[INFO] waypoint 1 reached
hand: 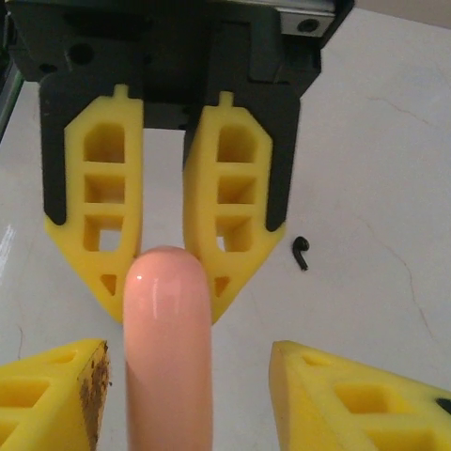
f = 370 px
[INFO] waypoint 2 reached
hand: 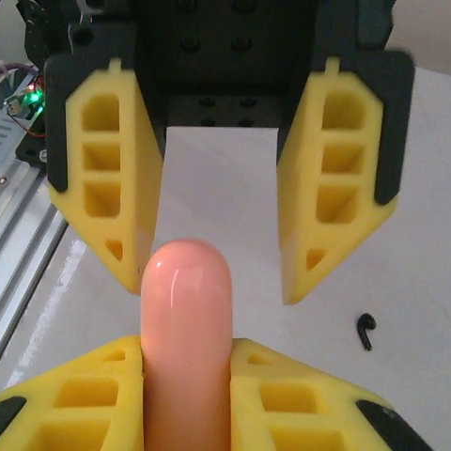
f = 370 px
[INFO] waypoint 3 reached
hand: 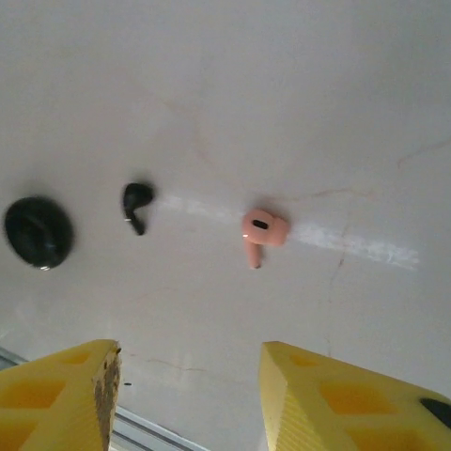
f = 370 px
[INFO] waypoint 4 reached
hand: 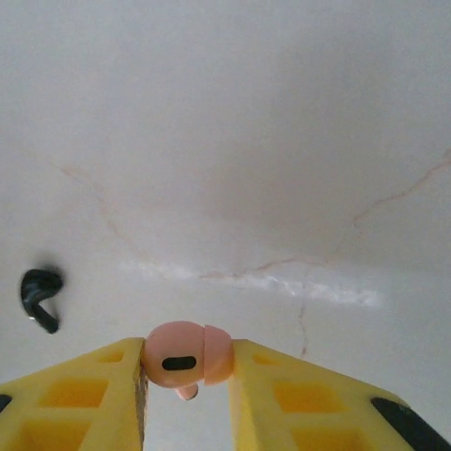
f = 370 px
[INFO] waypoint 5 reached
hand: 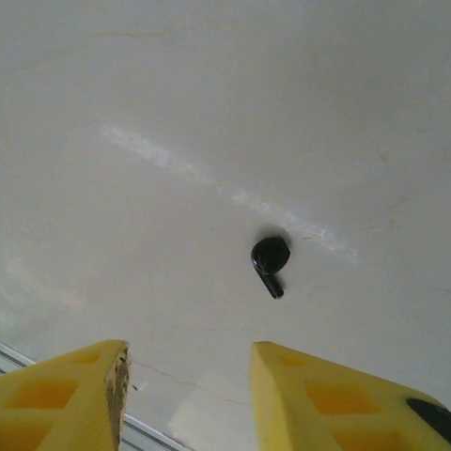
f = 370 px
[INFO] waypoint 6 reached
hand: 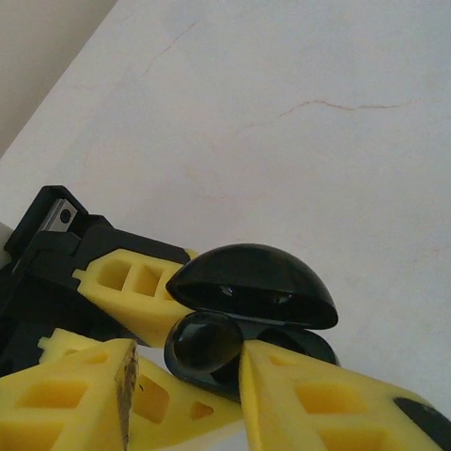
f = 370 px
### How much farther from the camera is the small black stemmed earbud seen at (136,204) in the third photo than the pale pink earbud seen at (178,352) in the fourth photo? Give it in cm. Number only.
11.5

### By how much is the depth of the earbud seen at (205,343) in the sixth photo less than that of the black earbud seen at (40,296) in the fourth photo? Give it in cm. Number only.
5.3

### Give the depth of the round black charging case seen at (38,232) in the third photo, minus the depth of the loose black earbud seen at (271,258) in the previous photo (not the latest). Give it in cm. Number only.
7.1

